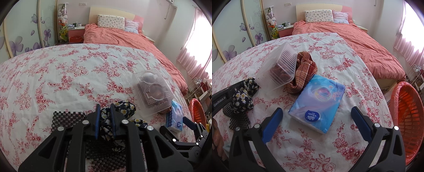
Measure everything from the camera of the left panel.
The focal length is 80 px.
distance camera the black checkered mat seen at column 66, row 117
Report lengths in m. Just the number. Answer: 0.114
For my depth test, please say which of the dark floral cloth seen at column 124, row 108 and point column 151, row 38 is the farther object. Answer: point column 151, row 38
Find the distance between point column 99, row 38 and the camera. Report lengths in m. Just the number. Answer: 1.029
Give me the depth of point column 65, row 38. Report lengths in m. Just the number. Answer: 1.633
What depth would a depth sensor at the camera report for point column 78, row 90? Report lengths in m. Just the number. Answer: 0.154
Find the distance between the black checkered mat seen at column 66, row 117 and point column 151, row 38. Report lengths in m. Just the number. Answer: 3.168
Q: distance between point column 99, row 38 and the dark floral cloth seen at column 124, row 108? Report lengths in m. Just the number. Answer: 1.180
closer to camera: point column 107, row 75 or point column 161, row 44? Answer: point column 107, row 75
